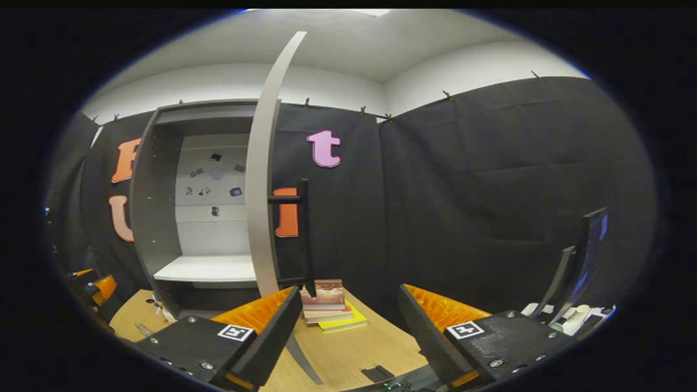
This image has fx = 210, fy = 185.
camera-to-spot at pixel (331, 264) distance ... 41.0 in.
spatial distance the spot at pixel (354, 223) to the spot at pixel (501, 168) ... 31.9 in.
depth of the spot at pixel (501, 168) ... 25.3 in.
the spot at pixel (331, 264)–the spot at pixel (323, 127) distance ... 35.3 in.
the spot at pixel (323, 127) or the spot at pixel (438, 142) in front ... The spot at pixel (438, 142).
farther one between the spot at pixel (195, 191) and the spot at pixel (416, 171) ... The spot at pixel (416, 171).
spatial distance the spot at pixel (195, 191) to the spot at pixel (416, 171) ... 41.2 in.
